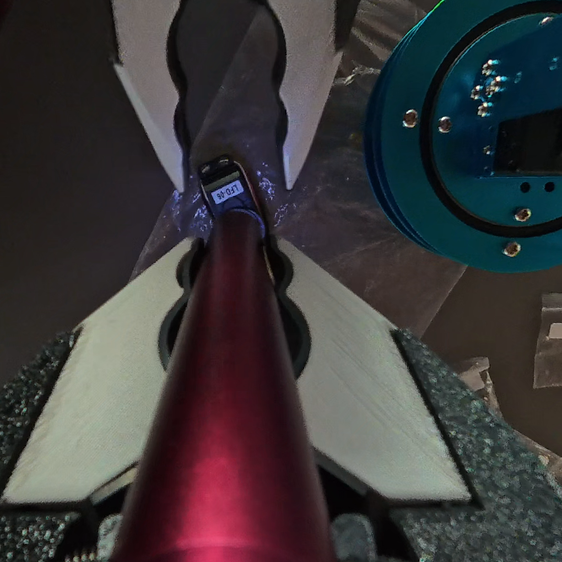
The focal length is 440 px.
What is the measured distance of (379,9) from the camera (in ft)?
0.80

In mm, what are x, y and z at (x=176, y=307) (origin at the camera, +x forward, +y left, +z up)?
(99, 25, -6)

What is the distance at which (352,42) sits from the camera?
0.807 ft

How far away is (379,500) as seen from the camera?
64 mm

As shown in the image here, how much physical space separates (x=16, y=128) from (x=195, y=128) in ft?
0.33

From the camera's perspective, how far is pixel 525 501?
0.216 ft

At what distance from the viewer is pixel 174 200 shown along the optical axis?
0.828 feet

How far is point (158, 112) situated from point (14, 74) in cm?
12.1

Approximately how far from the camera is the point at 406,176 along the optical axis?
0.19 m

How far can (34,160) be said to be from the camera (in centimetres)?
24.0

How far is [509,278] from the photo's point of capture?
0.928 feet

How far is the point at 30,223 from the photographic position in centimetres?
24.6

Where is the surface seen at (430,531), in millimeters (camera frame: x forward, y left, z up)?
(61, -19, -33)

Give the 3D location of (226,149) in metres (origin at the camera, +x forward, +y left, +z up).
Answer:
(0.250, 0.033, 0.075)
